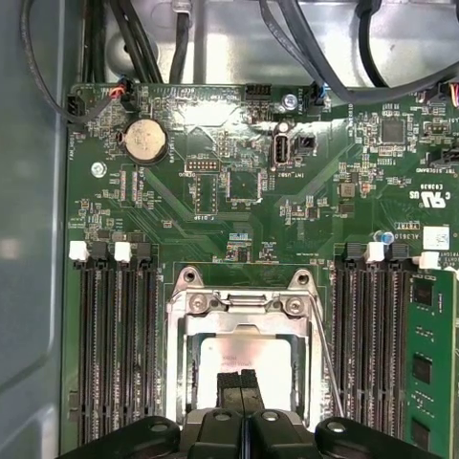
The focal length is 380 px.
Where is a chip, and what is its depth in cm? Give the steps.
Position in the image: (421, 365)
Opposite edges: (422, 357), (422, 381)
Apparent size = 381 - 357 = 24 px
True size: about 1.1 cm
Distance from the camera = focal length * true size / apparent size = 380 * 1.1 / 24 = 17.4 cm
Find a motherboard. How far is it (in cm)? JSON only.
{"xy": [235, 212], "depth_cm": 18.8}
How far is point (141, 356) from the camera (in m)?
0.185
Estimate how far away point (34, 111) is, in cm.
16.2
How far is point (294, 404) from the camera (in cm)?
18.1
